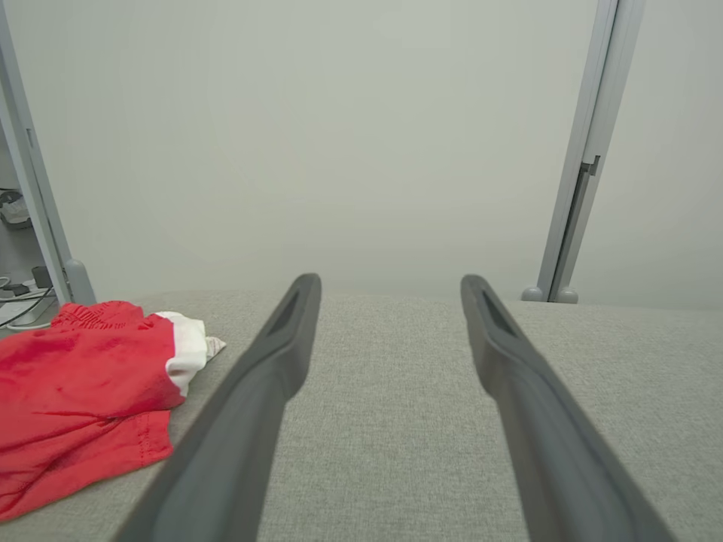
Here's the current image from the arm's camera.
1. Quick check: how far is the gathered waistband near (x=94, y=309) from point (x=212, y=268)? (Unit: metres) No need to be exact.
roughly 0.43 m
2. Can you estimate how far point (x=340, y=36) is from point (x=273, y=356)? (Unit: metres) No need to be exact.
roughly 0.63 m
3. What is the true 3D distance from point (x=273, y=281) to point (x=4, y=345)? (Unit: metres) No need to be exact.
roughly 0.50 m
4. What's the z-distance of point (x=273, y=281) from the camera? (Unit: metres) No need to be exact.
roughly 0.79 m
5. In this picture, how far from the camera is the gathered waistband near (x=94, y=309)? (Unit: metres) No need to be exact.
roughly 0.37 m
6. Check whether point (x=424, y=470) lies at a greater depth than point (x=4, y=345).
no
